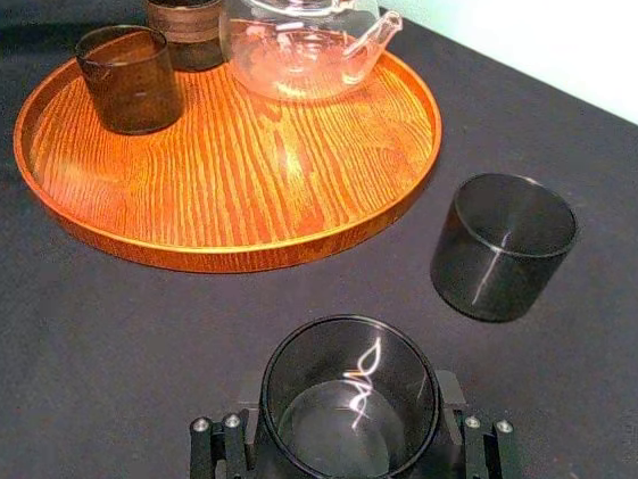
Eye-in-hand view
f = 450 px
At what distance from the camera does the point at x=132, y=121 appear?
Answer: Roughly 348 mm.
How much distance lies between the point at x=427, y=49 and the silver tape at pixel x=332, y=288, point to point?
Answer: I can't spot any silver tape.
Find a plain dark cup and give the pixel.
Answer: x=130, y=76
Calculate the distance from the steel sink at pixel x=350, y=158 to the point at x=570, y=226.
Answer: This photo doesn't show any steel sink.
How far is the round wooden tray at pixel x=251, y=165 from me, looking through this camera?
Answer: It's about 337 mm away.
